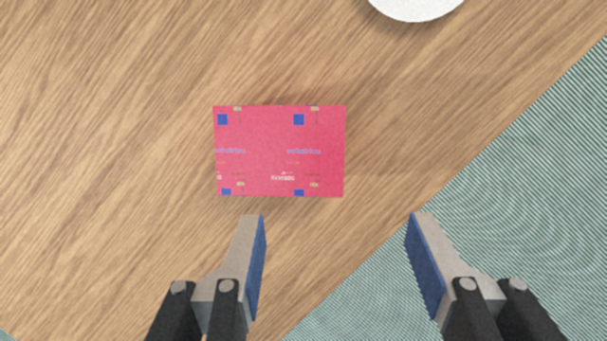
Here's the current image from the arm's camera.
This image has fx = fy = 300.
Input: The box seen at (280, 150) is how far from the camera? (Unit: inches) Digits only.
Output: 11.7
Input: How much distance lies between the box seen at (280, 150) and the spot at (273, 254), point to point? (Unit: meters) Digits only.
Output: 0.190
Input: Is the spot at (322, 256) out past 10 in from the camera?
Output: Yes
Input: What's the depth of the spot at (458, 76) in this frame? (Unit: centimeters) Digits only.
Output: 36.4
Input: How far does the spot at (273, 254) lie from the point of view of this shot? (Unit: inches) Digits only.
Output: 16.7
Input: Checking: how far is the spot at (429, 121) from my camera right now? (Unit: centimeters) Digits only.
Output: 37.7
